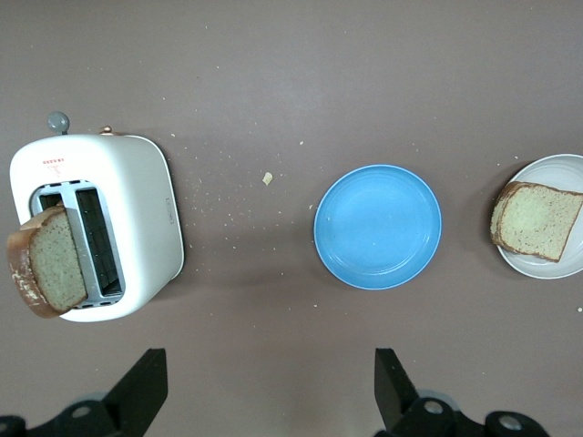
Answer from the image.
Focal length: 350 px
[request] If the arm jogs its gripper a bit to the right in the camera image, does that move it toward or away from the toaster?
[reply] away from
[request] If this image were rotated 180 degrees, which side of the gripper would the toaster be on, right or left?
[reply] right
